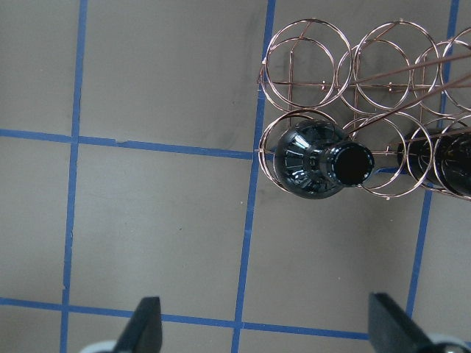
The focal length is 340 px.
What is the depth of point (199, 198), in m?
0.463
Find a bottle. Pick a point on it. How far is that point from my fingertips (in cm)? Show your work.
Where the fingertips would meet: at (262, 302), depth ≈ 16.0 cm
Bottle: at (318, 162), depth ≈ 24.8 cm
Ahead = object depth − fingertip depth = 24.8 − 16.0 = 8.8 cm
Right of the fingertips ≈ 4.6 cm
Down from the fingertips ≈ -6.9 cm
Total distance = √(ahead² + right² + down²) = √(8.8² + 4.6² + (-6.9)²) = 12.1 cm
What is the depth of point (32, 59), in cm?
44.6
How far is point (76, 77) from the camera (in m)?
0.448
